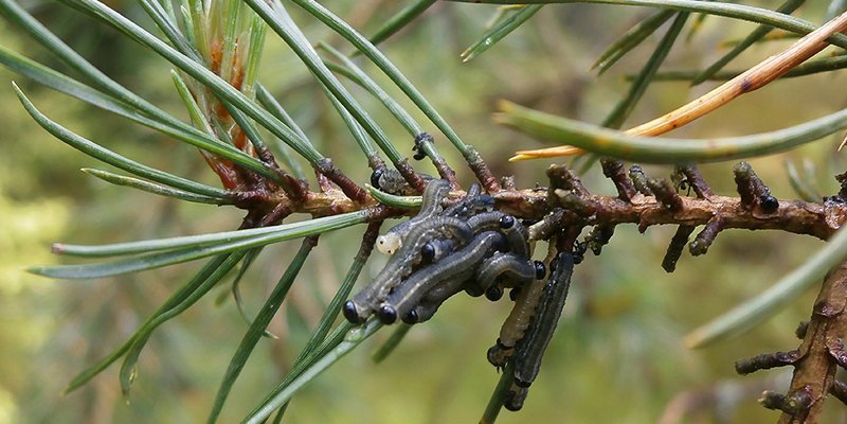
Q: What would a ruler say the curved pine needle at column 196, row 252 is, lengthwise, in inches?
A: About 1.7 in, I think.
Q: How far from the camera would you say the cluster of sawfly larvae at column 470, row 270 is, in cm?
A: About 15.8 cm from the camera.
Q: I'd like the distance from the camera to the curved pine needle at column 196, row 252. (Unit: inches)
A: Its depth is about 6.0 in.
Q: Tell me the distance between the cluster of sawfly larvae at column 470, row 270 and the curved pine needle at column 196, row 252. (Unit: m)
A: That's roughly 0.037 m.
